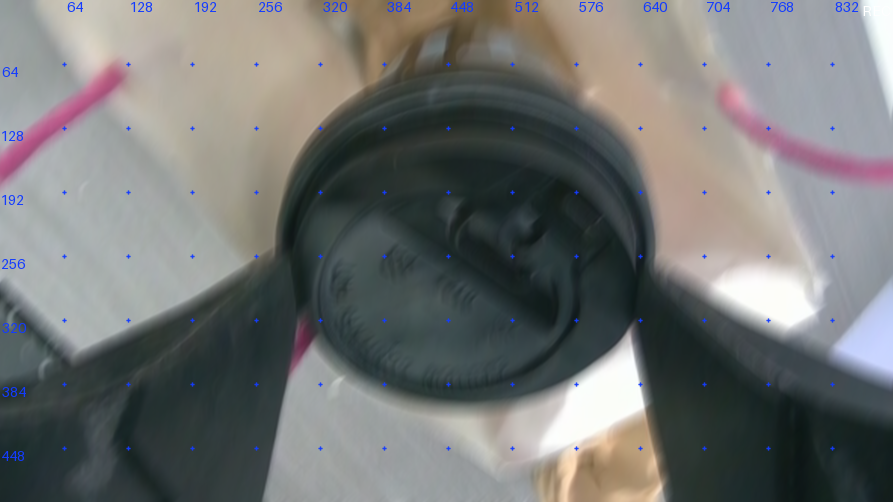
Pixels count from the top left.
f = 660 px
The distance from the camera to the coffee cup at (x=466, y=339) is 152 millimetres.
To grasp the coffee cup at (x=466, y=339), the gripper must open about 82 millimetres.
